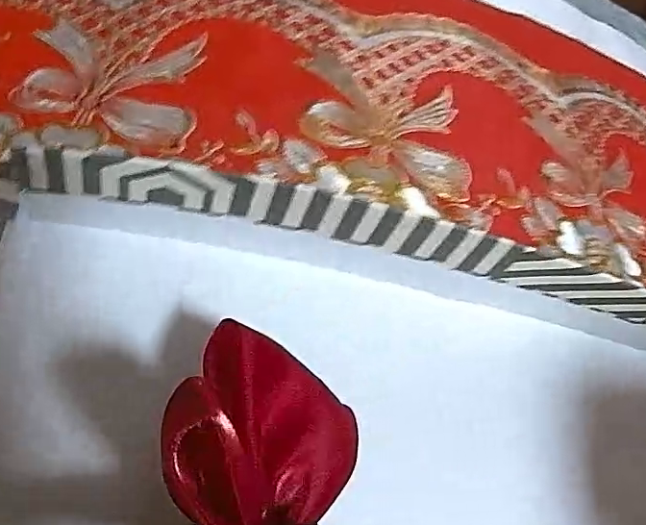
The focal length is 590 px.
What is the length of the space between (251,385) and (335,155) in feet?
0.37

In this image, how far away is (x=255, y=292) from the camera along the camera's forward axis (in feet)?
0.58

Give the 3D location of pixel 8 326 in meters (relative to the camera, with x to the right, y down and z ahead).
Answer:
(-0.088, 0.015, 0.149)

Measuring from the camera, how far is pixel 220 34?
23.4 cm

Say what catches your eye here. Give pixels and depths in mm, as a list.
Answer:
- white tray (86, 286): 162 mm
- red satin bow (260, 430): 123 mm

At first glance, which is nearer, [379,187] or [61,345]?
[61,345]

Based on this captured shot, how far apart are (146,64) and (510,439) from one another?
189mm

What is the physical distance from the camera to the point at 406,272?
0.19m

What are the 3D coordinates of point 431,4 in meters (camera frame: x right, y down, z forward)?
(0.060, -0.141, 0.295)

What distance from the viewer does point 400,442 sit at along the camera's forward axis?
0.17 metres

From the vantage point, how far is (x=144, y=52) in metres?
0.22

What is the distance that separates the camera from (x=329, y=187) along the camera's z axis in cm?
21.0

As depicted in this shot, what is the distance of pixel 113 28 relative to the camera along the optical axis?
0.724ft

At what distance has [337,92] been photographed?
0.773ft

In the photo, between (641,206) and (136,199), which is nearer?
(136,199)

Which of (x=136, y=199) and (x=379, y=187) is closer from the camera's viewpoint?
(x=136, y=199)

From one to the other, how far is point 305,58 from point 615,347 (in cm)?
17.1

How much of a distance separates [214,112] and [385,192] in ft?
0.22
